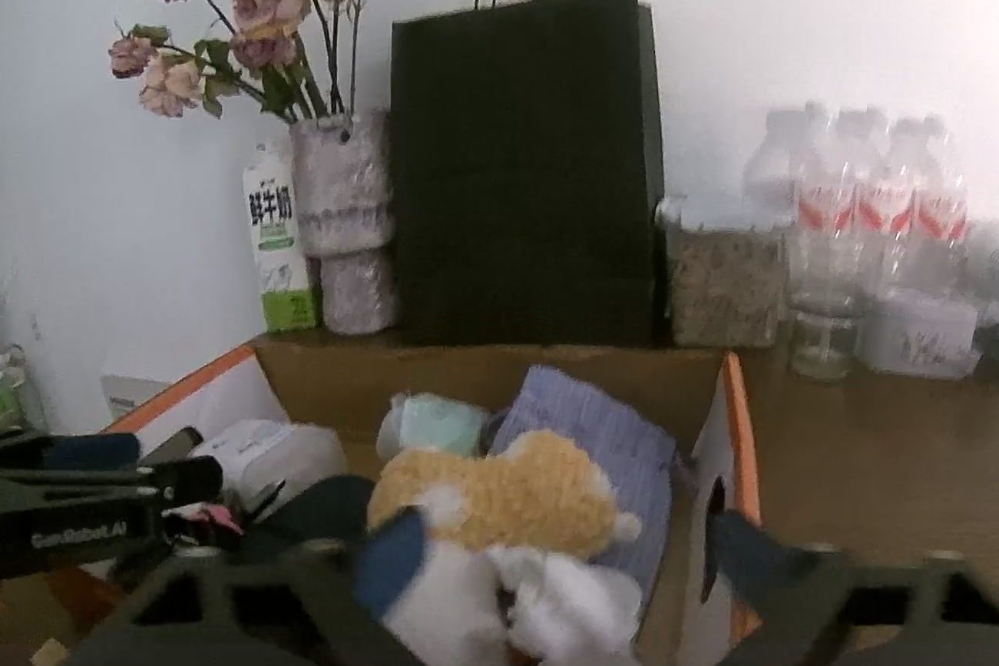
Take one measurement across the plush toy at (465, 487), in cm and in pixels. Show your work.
Physical size ≈ 9.6 cm
Edges: (378, 481), (615, 498)
Size in the image = √((615 − 378)² + (498 − 481)²) = 238 px
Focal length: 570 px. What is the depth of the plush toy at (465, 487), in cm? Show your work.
Distance = focal length × physical size / size in the image = 570 × 9.6 / 238 = 23.0 cm
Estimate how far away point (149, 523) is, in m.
0.151
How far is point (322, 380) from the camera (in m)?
0.367
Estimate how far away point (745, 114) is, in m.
0.513
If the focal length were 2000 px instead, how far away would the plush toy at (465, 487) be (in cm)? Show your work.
Distance = focal length × physical size / size in the image = 2000 × 9.6 / 238 = 80.7 cm
